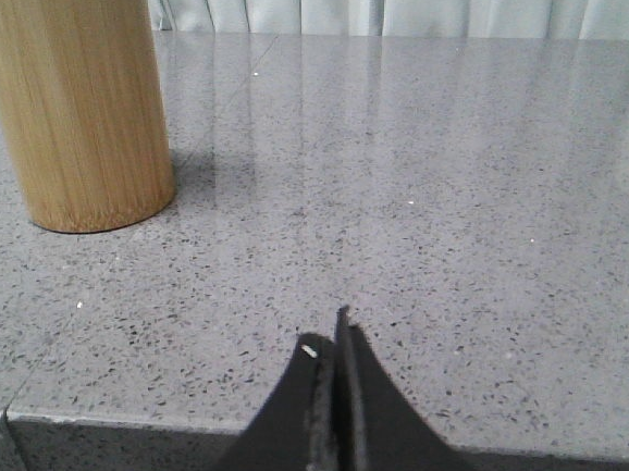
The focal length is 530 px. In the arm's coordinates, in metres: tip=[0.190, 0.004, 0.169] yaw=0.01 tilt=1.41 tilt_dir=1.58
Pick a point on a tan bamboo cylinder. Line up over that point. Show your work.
Tan bamboo cylinder: pixel (68, 45)
Spot straight below the gripper: below the image
Error right in the image ≈ -0.112 m
Error up in the image ≈ 0.158 m
Image right, in the arm's axes = (cos(yaw), sin(yaw)) = (cos(0.01), sin(0.01)) = (1.000, 0.010)
Image up, in the arm's axes = (-sin(yaw), cos(yaw)) = (-0.010, 1.000)
Move = error right × image right + error up × image up = -0.112 × (1.000, 0.010) + 0.158 × (-0.010, 1.000) = (-0.114, 0.157) m
Target = tip + move = (0.190, 0.004) + (-0.114, 0.157) = (0.076, 0.161) m
Distance to move = √((-0.114)² + 0.157²) = 0.194 m
Lined up to begin with (within 0.02 m)? 0.194 ≥ 0.02, so no
